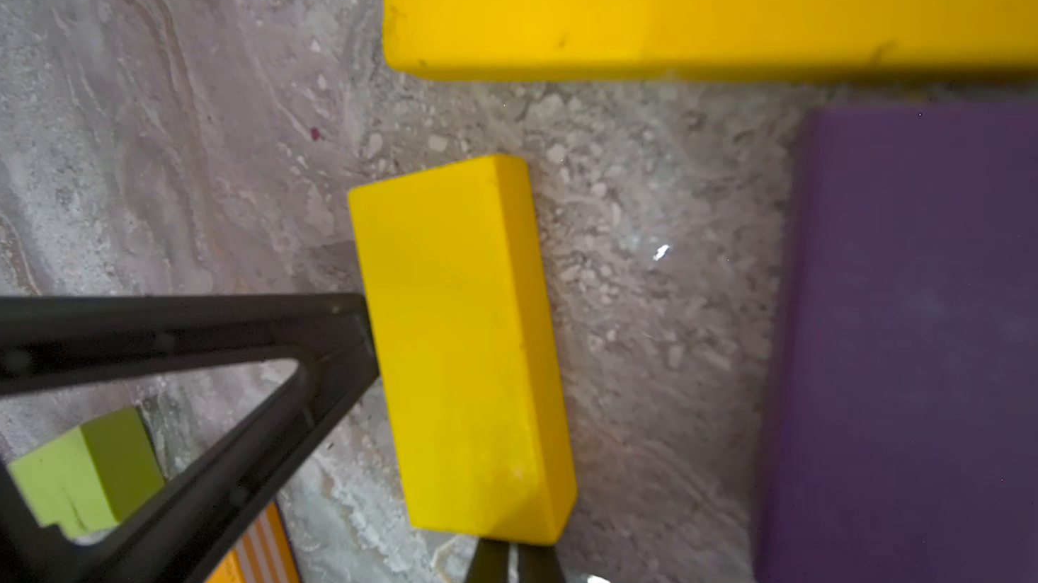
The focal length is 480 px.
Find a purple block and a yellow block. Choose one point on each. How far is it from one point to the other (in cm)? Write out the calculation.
Purple block: pixel (968, 217), depth ≈ 5.1 cm
Yellow block: pixel (448, 250), depth ≈ 7.8 cm
Difference in the image plane ≈ 5.9 cm
Depth difference = 7.8 - 5.1 = 2.7 cm
Total distance = sqrt(difference in the image plane^2 + depth difference^2) = sqrt(5.9^2 + 2.7^2) = 6.5 cm
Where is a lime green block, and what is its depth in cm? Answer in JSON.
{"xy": [90, 477], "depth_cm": 14.0}
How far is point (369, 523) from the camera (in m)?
0.117
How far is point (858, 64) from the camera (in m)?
0.053
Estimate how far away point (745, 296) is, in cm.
7.5
